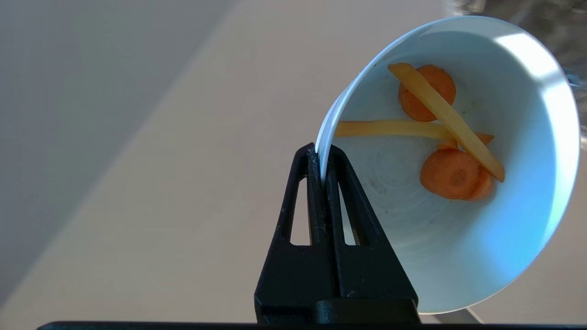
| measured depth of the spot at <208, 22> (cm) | 22.2 |
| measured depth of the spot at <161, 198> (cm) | 24.2 |
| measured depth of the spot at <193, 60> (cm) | 22.5 |
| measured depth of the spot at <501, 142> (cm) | 17.7 |
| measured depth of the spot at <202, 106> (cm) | 23.4 |
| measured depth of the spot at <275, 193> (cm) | 26.4 |
